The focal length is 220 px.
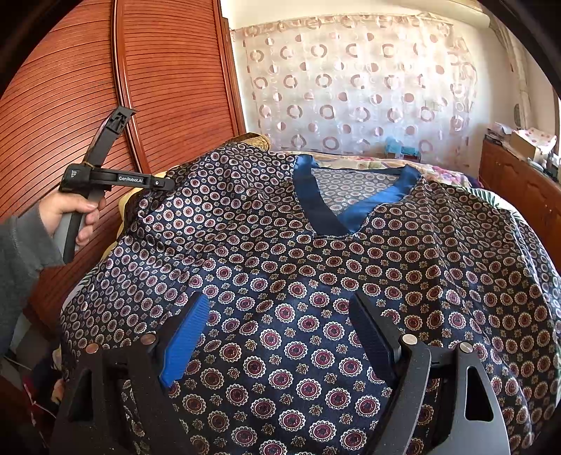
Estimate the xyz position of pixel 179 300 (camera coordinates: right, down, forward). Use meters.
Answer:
(-0.087, 0.050, 0.182)

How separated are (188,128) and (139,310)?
3.117 ft

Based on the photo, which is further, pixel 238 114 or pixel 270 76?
pixel 270 76

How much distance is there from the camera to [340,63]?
140.7cm

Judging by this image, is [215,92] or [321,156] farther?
[321,156]

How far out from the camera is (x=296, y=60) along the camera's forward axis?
1.529 metres

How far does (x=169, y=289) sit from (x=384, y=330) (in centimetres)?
18.9

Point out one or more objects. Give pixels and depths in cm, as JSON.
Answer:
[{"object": "circle-print curtain", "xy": [351, 88], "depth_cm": 152.6}]

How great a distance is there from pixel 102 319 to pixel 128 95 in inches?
28.75

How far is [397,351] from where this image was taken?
6.5cm

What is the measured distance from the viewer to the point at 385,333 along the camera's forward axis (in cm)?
7.4

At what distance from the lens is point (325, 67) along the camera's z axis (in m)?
1.486

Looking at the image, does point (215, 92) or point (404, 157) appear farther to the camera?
point (404, 157)

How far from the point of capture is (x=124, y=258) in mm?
234

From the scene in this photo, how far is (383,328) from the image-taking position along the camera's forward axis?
0.077m

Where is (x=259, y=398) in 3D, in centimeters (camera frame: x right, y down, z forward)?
(-1.0, 9.1, 10.8)

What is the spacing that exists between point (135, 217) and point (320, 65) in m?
2.099

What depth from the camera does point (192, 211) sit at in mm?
266
